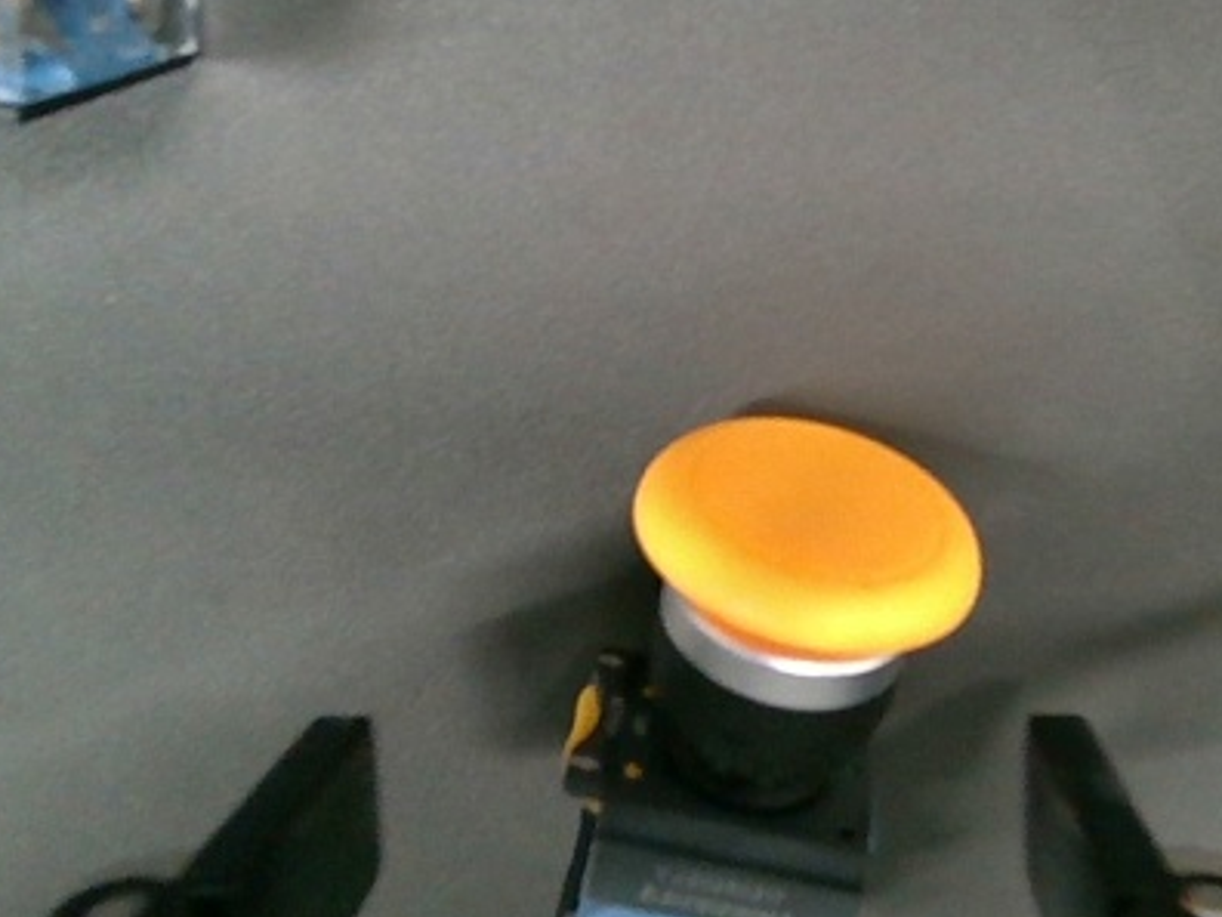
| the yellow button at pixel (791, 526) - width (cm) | 3.7 |
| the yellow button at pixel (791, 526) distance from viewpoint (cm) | 13.0 |
